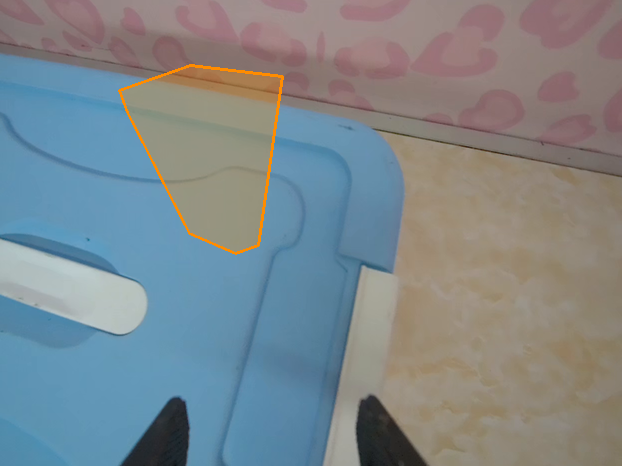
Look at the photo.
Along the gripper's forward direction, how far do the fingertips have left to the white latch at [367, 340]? About 4.7 cm.
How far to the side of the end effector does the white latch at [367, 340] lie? Looks like 4.5 cm to the right.
